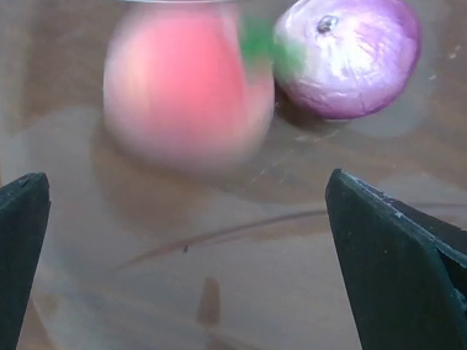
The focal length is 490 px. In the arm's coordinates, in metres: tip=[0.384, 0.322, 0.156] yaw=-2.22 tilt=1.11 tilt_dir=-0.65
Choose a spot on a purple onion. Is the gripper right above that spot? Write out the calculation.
Purple onion: at (357, 33)
Where the gripper would land: (189, 209)
Offset right in the image ≈ 0.082 m
Offset up in the image ≈ 0.079 m
Image right, in the arm's axes = (cos(yaw), sin(yaw)) = (cos(-2.22), sin(-2.22)) = (-0.605, -0.797)
Image up, in the arm's axes = (-sin(yaw), cos(yaw)) = (0.797, -0.605)
Move = offset right × image right + offset up × image up = 0.082 × (-0.605, -0.797) + 0.079 × (0.797, -0.605) = (0.013, -0.113) m
Target = tip + move = (0.384, 0.322) + (0.013, -0.113) = (0.397, 0.209) m
Length of the move = √(0.013² + (-0.113)²) = 0.114 m
Lined up (within 0.02 m)? 0.114 ≥ 0.02, so no
